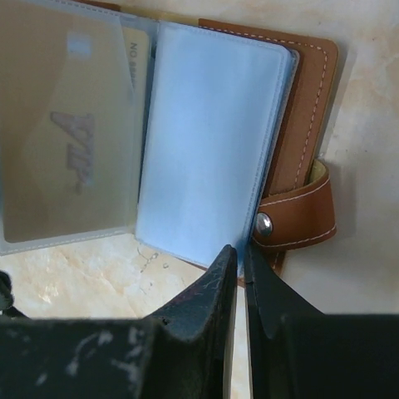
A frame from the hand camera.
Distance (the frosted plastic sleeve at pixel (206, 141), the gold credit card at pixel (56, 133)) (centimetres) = 6
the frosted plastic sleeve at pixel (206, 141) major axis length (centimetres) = 9
